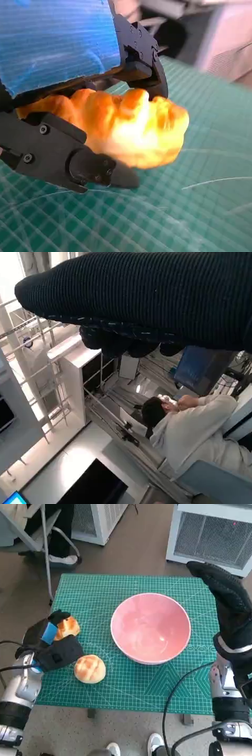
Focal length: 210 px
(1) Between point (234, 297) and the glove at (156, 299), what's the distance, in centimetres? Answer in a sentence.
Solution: The straight-line distance between point (234, 297) and the glove at (156, 299) is 2.0 centimetres.
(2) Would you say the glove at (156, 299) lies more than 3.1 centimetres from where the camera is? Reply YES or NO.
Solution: YES
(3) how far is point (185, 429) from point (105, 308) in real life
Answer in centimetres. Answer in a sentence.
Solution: Point (185, 429) lies at a distance from point (105, 308) of about 113.1 centimetres.
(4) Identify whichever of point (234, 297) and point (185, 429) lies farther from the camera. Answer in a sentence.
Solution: Out of point (234, 297) and point (185, 429), the one further from the camera is point (185, 429).
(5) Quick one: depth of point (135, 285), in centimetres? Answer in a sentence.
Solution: The distance between the lens and point (135, 285) is 6.4 centimetres.
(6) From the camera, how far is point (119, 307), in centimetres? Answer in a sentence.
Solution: In camera coordinates, point (119, 307) has a depth of 6.8 centimetres.
